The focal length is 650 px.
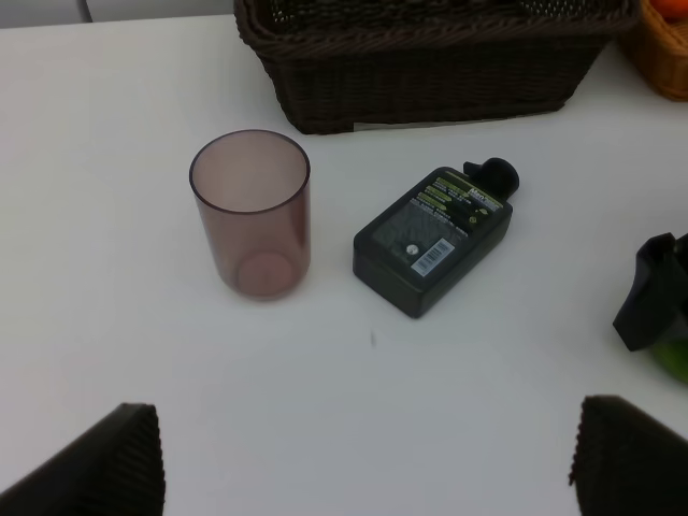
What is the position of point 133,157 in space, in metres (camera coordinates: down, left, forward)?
(-0.081, 0.169, 0.516)

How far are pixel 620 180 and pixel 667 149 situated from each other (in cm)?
6.2

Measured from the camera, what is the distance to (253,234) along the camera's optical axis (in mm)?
372

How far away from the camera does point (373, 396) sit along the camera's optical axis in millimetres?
399

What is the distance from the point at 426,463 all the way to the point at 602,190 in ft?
0.894

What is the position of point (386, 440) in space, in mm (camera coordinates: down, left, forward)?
(105, -22, 382)

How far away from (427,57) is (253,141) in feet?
0.524

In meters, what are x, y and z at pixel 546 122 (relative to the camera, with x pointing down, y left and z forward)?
(-0.120, -0.171, 0.567)

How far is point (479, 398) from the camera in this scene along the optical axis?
1.317 ft

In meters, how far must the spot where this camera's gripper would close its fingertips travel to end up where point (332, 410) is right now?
0.275

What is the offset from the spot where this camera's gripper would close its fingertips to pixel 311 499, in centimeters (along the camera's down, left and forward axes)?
(10.0, 2.4, 23.5)

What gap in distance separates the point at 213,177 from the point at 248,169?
0.089ft

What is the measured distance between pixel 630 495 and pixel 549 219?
1.362ft

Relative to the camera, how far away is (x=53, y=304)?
0.428 m

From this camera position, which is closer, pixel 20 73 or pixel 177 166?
pixel 177 166

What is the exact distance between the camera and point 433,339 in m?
0.426

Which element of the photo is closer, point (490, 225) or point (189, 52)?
point (490, 225)

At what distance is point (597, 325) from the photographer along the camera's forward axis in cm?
43.9

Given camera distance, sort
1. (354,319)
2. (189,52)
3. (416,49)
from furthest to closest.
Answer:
(189,52), (416,49), (354,319)

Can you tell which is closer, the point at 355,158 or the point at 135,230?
the point at 135,230

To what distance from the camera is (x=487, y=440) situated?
1.263 feet

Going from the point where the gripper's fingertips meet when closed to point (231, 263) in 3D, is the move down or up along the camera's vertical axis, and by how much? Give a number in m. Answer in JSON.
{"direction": "up", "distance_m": 0.028}

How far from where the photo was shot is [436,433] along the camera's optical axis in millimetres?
386

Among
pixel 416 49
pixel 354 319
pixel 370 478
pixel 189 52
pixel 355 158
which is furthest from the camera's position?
pixel 189 52

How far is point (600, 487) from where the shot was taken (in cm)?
11.2

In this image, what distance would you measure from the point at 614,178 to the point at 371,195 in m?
0.197

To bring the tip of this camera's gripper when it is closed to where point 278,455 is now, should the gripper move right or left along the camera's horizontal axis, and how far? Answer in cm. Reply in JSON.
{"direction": "left", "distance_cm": 4.3}
